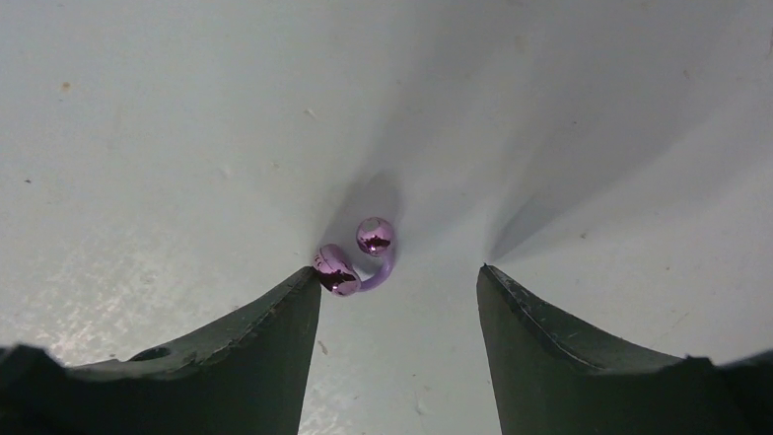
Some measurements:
Prompt: What's the distance between the gripper's fingertips and the shiny purple earbud @ column 337, row 270 (cm)? Just the number.
Response: 2.1

